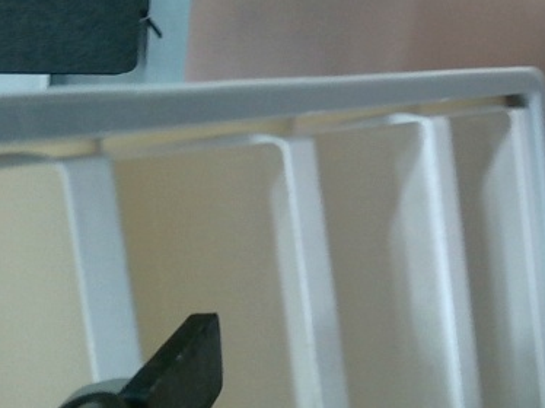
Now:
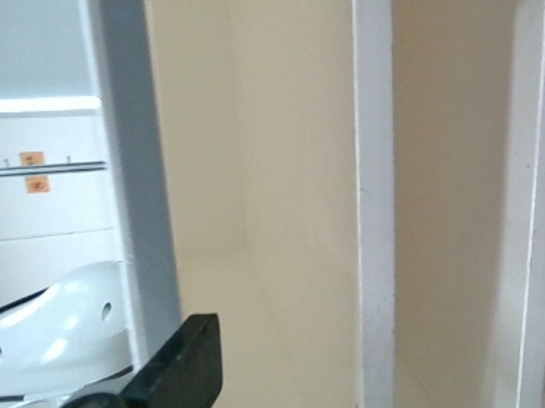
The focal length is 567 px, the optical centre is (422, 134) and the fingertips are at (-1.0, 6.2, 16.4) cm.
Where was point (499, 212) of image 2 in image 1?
[290, 401]
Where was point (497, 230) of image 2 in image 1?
out of view
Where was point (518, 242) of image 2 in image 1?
out of view
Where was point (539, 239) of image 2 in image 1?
out of view
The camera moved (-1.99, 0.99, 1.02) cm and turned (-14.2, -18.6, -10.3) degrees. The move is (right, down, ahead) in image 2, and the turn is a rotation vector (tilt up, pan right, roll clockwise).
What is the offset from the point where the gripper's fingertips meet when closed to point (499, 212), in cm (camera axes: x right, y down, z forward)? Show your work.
In image 1: (290, 401)
Lens distortion: small
Corrected for the turn = (290, 401) rotated by (14.2, 18.6, 10.3) degrees = (450, 230)
Disparity in x = 450 - 499 = -49 px
Pixels from centre = 450 - 422 = 28 px
Depth = (focal length · move right - pixels from centre · move ahead) / disparity = (567 · (-1.99) - 28 · 1.02) / (-49) = (-1128.33 - 28.56) / (-49) = -1156.89 / (-49) = 23.6 cm
Right of the camera = (x - centre x) · depth / focal length = (499 - 422) · 23.6 / 567 = 3.2 cm
Down from the camera = (y - centre y) · depth / focal length = (212 - 134) · 23.6 / 567 = 3.2 cm
From the fingertips = (right, down, depth) - fingertips = (3.2, 3.2, 23.6) - (-1.0, 6.2, 16.4) = (4.2, -3.0, 7.2) cm
Between the fingers? no
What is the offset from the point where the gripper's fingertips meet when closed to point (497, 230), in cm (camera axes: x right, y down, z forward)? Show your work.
In image 1: out of view, so can't triangulate
Estimated depth ≈ 23.5 cm
Right of the camera = (x - centre x) · depth / focal length = (497 - 422) · 23.5 / 567 = 3.1 cm
Down from the camera = (y - centre y) · depth / focal length = (230 - 134) · 23.5 / 567 = 4.0 cm
From the fingertips = (right, down, depth) - fingertips = (3.1, 4.0, 23.5) - (-1.0, 6.2, 16.4) = (4.1, -2.2, 7.1) cm
Between the fingers? no
